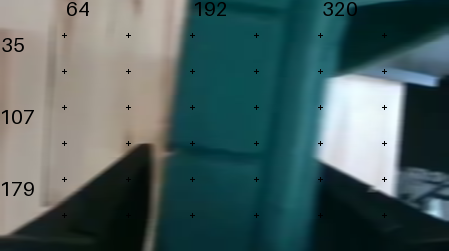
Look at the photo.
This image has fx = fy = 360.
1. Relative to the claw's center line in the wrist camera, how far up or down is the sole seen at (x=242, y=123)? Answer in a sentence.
The up/down offset of the sole seen at (x=242, y=123) from the tool axis, in the tool frame, is 2.8 centimeters up.
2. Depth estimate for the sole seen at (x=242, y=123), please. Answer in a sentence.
The sole seen at (x=242, y=123) appears at a camera distance of 6.6 centimeters.
